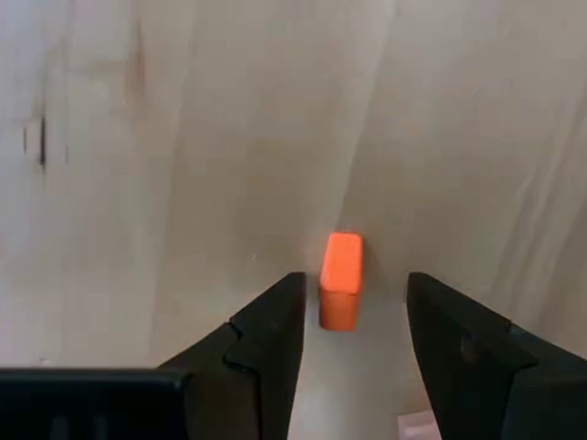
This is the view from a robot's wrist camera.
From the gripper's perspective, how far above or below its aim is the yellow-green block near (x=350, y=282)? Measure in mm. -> This image doesn't seem to have a yellow-green block in it.
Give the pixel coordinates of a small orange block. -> (x=340, y=280)
